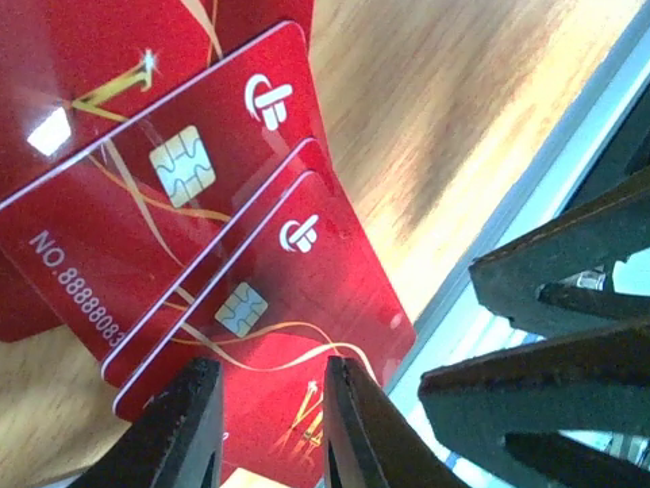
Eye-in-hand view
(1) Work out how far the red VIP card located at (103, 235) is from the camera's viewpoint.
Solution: 74 millimeters
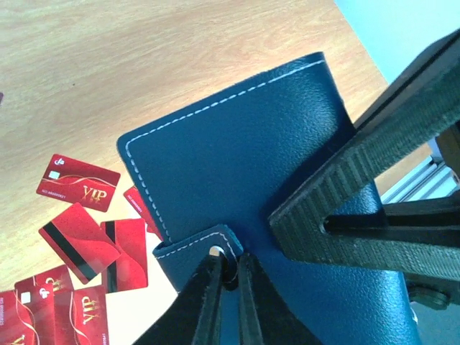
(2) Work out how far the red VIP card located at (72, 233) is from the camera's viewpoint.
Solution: 337 millimeters
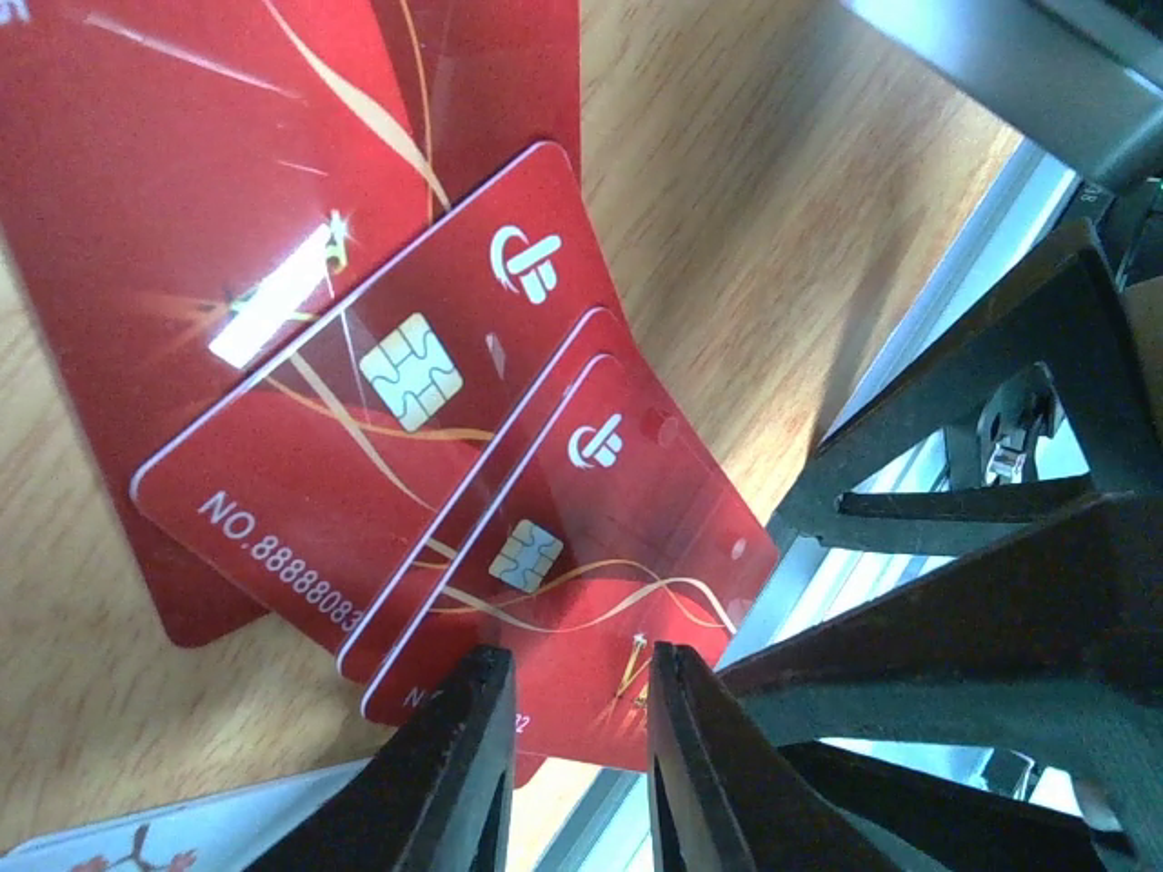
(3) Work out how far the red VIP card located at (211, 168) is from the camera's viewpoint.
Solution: 54 millimeters
